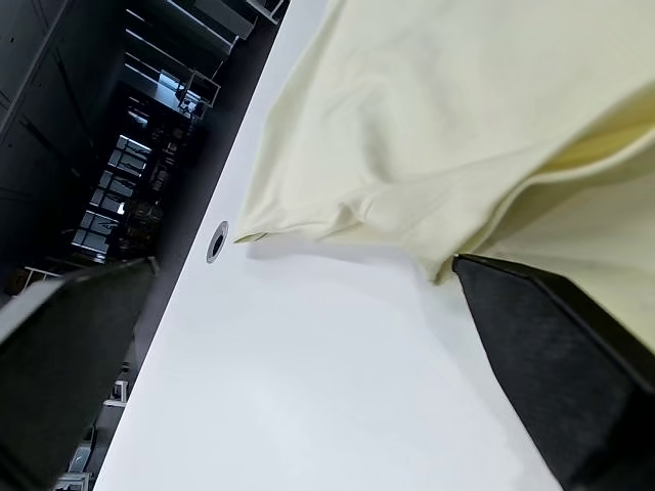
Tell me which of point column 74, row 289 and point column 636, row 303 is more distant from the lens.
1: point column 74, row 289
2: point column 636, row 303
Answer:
2: point column 636, row 303
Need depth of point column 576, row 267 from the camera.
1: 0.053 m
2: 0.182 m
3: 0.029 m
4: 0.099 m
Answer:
4: 0.099 m
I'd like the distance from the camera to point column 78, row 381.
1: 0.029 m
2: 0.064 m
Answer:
2: 0.064 m
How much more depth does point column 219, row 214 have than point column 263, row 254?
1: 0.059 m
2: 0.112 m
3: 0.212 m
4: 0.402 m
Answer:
3: 0.212 m
